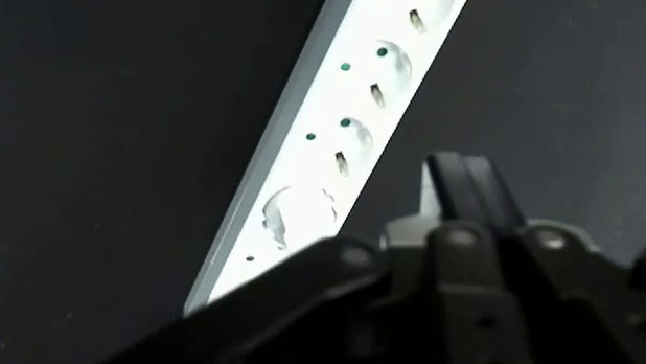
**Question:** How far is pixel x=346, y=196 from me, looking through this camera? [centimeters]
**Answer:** Approx. 39.6 centimeters

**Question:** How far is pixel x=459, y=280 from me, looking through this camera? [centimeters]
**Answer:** Approx. 11.4 centimeters

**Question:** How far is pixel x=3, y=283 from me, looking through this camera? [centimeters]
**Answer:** Approx. 44.1 centimeters

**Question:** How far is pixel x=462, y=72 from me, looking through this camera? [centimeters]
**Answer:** Approx. 40.5 centimeters

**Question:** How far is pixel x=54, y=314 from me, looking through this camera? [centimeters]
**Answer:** Approx. 46.0 centimeters

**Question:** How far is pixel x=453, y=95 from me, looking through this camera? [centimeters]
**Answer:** Approx. 41.3 centimeters

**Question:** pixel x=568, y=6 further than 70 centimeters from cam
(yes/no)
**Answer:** No

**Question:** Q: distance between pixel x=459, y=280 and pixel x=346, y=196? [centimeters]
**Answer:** Approx. 28.2 centimeters

